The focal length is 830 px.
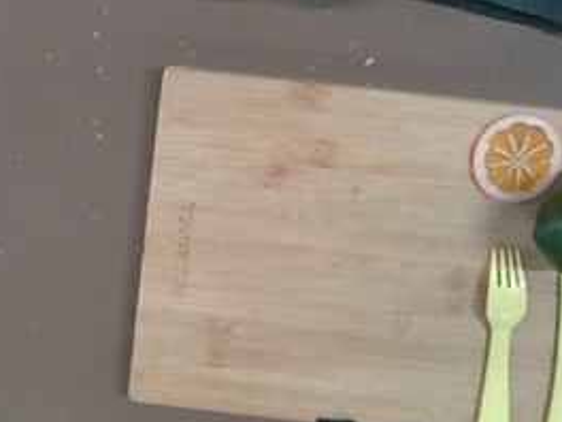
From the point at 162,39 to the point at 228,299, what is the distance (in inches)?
7.15

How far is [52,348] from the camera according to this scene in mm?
582

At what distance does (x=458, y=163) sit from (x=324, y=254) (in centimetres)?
10.5

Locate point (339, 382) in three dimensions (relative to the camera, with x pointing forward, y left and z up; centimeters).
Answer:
(60.0, -3.8, -11.8)

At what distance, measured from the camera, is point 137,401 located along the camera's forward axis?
0.600 meters

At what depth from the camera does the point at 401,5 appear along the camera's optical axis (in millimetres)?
541

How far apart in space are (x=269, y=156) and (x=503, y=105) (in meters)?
0.153

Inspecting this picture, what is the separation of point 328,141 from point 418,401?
0.197 m

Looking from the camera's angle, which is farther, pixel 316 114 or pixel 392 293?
pixel 392 293

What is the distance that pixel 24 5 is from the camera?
0.511 meters

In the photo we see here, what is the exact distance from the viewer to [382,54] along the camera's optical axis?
0.549 m

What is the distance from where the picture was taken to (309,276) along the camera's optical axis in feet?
1.881

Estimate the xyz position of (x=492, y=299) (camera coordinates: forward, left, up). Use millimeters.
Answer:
(581, -136, -57)

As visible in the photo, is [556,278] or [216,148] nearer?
[216,148]

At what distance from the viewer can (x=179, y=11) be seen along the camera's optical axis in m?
0.525

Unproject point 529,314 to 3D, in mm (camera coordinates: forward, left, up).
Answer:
(597, -163, -68)

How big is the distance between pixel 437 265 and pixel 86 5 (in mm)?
290

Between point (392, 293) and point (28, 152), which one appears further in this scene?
point (392, 293)

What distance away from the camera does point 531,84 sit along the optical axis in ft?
1.858

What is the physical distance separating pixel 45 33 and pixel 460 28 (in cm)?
26.9

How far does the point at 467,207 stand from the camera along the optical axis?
57.0cm
